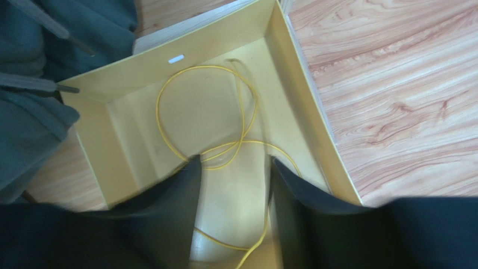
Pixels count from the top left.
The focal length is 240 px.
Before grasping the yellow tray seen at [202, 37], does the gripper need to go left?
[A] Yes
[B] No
[A] Yes

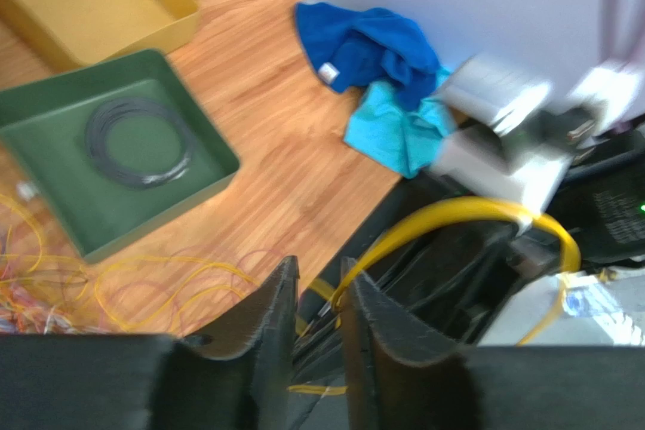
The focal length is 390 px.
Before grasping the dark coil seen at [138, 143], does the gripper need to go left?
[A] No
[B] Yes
[B] Yes

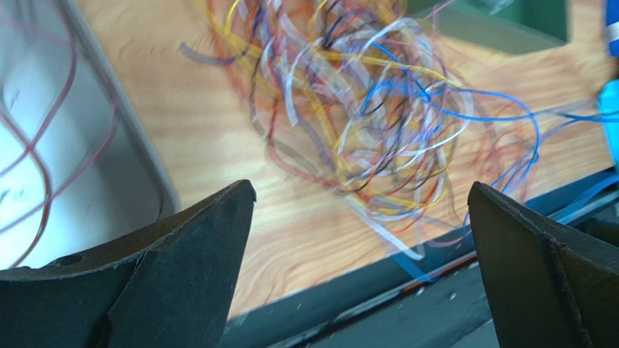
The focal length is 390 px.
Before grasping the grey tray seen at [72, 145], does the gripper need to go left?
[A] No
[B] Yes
[B] Yes

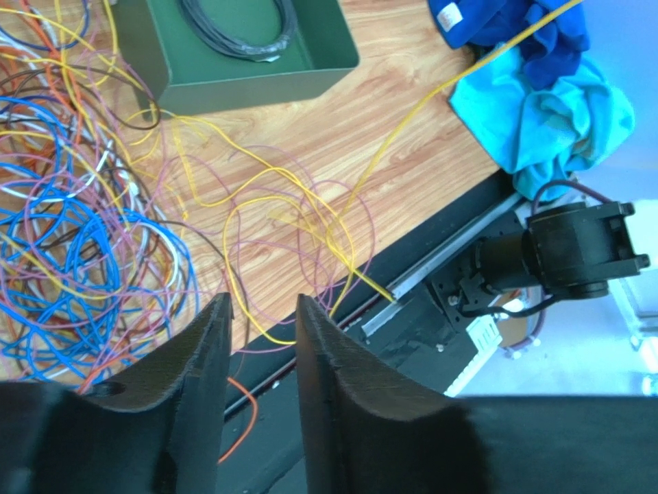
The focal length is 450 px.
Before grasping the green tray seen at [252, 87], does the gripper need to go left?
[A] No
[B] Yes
[B] Yes

